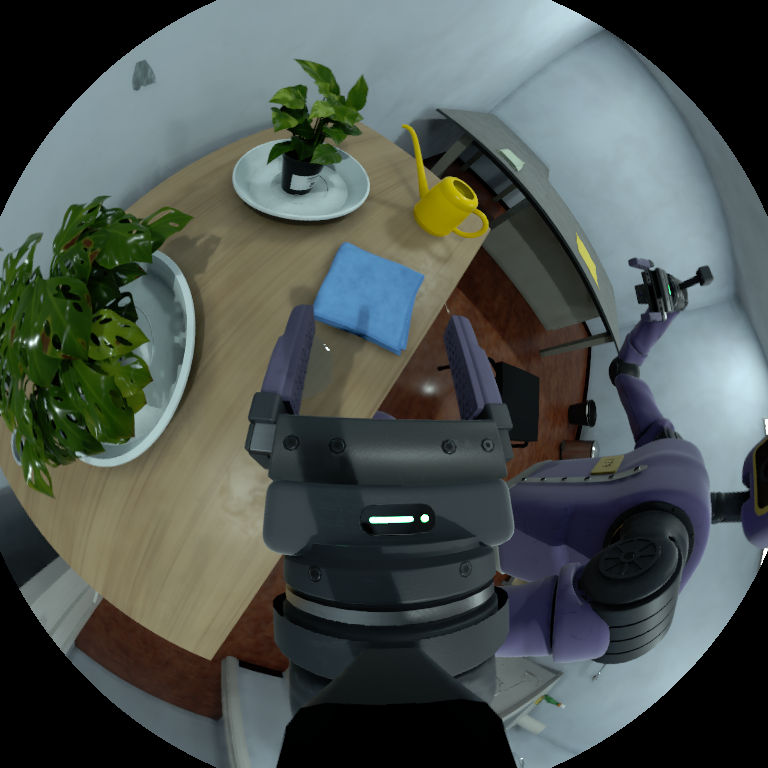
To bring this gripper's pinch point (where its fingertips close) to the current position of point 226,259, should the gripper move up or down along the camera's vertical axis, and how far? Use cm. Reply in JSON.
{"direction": "up", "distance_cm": 15.2}

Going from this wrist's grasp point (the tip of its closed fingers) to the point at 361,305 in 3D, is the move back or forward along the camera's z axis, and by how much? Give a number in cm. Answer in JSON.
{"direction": "forward", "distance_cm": 24.3}

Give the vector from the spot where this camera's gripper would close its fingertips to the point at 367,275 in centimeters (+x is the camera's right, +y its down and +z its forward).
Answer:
(-2.6, -14.2, 25.4)

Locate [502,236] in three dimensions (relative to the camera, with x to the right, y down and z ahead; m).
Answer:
(0.925, -1.152, 1.587)

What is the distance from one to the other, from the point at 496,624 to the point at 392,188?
0.645 meters

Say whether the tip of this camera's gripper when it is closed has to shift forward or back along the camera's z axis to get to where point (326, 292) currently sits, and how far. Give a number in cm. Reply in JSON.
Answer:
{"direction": "forward", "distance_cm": 21.8}

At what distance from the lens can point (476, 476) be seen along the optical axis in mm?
65

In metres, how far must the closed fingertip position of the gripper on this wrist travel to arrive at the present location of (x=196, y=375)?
0.280

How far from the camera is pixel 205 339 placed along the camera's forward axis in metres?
0.274

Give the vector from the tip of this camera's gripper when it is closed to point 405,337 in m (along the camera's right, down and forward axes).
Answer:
(0.035, -0.042, 0.272)

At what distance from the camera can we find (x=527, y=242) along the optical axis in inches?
58.99

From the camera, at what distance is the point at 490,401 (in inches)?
3.65

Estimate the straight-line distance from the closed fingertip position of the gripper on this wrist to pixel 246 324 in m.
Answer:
0.260

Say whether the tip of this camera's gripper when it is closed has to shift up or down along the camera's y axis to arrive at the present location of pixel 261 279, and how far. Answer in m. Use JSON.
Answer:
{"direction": "up", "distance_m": 0.119}

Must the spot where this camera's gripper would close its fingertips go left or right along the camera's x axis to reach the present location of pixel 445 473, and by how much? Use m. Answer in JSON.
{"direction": "right", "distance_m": 0.018}

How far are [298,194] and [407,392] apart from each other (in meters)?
1.040

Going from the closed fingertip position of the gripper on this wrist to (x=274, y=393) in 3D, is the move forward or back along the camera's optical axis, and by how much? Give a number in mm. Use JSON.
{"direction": "back", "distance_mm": 45}

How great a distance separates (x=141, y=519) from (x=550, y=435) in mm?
2505

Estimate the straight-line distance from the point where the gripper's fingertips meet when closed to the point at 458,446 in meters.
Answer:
0.079

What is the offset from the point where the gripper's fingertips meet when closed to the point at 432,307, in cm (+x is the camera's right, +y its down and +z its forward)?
(9.0, -10.8, 31.8)
